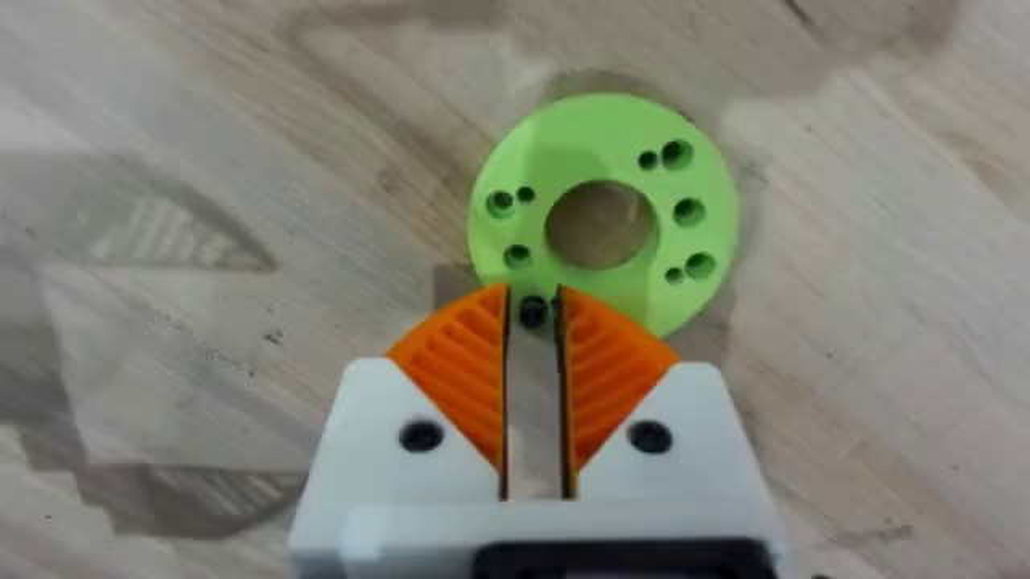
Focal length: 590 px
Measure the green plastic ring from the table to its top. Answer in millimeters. Approx. 47 mm.
